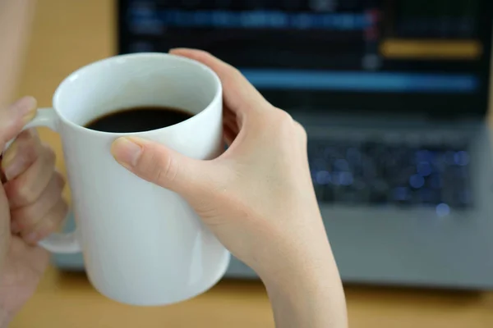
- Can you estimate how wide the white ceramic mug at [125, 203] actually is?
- 7.3 cm wide.
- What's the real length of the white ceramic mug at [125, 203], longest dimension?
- Somewhere around 11.9 cm.
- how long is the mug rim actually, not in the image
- Probably 7.8 cm.
